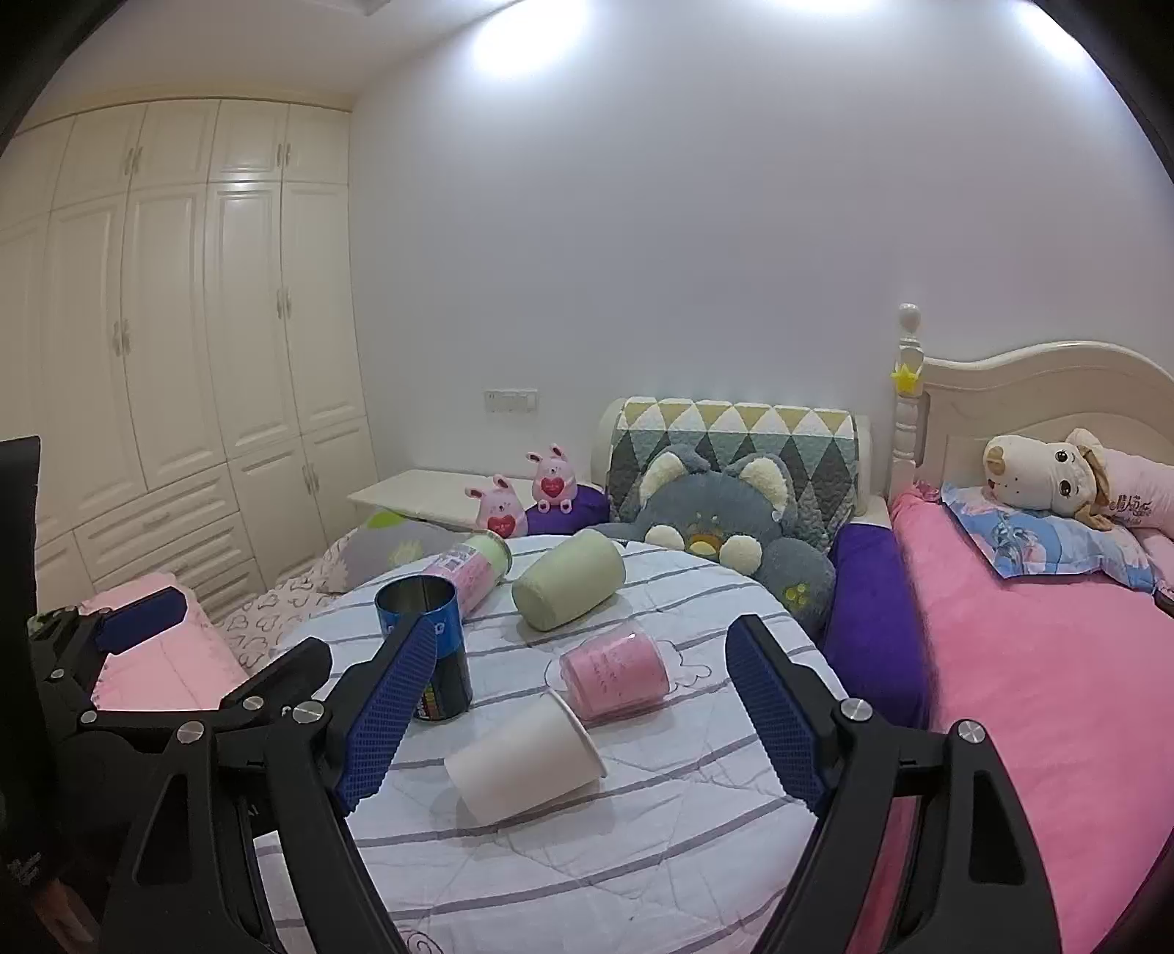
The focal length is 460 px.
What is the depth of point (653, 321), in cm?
120.4
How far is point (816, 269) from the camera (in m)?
0.924
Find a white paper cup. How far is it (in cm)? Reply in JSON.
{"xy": [525, 756], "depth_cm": 23.1}
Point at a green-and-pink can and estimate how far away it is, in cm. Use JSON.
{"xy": [470, 573], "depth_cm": 45.1}
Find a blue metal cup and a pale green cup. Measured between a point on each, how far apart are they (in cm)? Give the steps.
Blue metal cup: at (450, 675), depth ~ 31.4 cm
Pale green cup: at (569, 588), depth ~ 42.5 cm
Difference across the image ~ 10.0 cm
Depth difference = 42.5 - 31.4 = 11.1 cm
Straight-line distance = sqrt(difference across the image**2 + depth difference**2) = sqrt(10.0**2 + 11.1**2) = 14.9 cm
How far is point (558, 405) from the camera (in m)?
1.463
